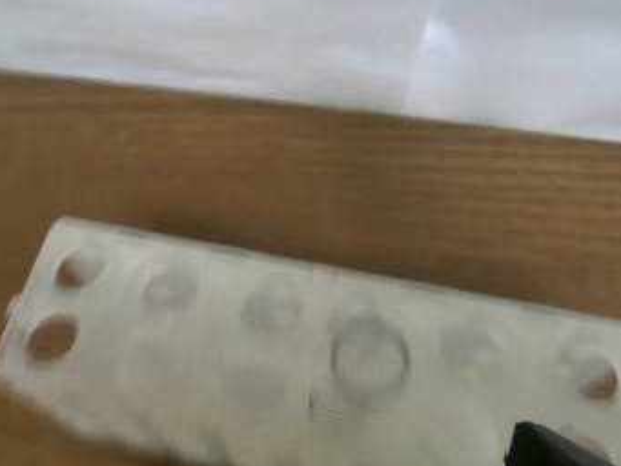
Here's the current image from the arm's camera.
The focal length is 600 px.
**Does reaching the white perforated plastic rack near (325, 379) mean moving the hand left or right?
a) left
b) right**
b

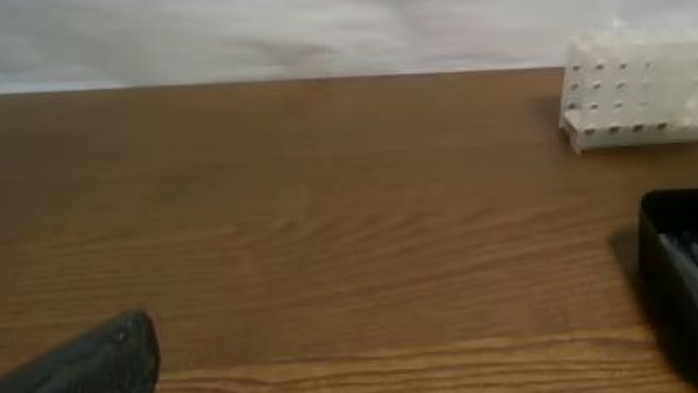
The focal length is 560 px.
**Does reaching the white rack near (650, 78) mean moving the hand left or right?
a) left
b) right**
b

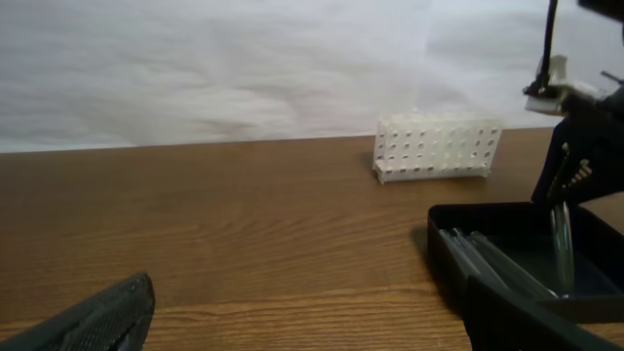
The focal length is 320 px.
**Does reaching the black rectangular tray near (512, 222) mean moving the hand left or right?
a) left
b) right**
b

